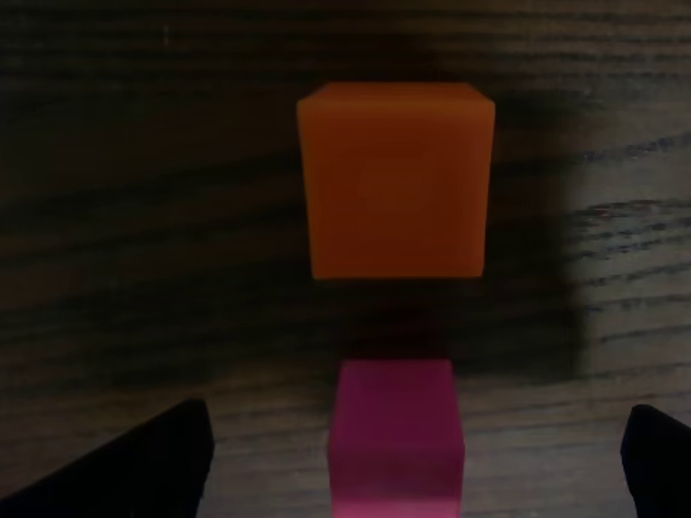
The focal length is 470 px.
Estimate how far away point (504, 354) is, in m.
0.108
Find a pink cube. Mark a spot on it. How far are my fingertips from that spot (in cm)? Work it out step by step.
Where the fingertips would meet: pixel (412, 432), depth ≈ 9.6 cm
Pink cube: pixel (398, 441), depth ≈ 8.5 cm
Ahead = object depth - fingertip depth = 8.5 - 9.6 = -1.1 cm
Right of the fingertips ≈ -0.3 cm
Down from the fingertips ≈ -0.3 cm
Total distance = √(ahead² + right² + down²) = √((-1.1)² + (-0.3)² + (-0.3)²) = 1.2 cm
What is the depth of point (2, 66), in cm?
8.0
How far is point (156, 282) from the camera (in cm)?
9.8
